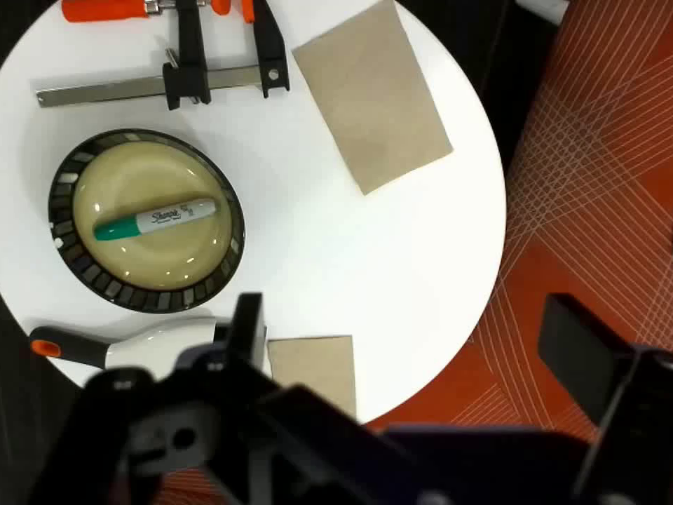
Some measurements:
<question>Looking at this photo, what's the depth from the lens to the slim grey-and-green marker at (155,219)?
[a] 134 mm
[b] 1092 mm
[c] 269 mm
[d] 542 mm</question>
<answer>d</answer>
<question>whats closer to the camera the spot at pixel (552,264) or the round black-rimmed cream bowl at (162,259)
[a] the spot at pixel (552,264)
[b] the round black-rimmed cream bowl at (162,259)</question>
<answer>b</answer>
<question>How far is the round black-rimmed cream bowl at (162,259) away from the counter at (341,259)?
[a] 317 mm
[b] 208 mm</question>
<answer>b</answer>
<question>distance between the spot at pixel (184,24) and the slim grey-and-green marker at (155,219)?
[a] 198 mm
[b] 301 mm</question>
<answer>a</answer>
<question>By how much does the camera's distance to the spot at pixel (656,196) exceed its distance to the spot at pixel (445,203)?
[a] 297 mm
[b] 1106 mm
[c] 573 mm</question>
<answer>a</answer>
